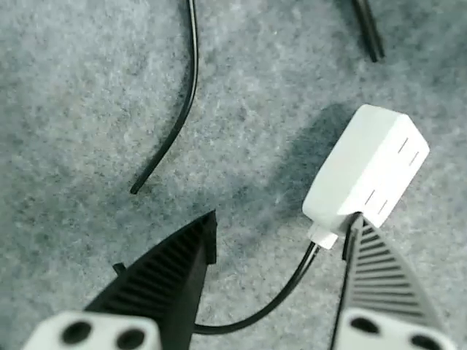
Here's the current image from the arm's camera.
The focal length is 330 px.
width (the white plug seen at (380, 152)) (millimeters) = 34
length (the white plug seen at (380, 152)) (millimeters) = 57
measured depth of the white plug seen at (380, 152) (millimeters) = 121
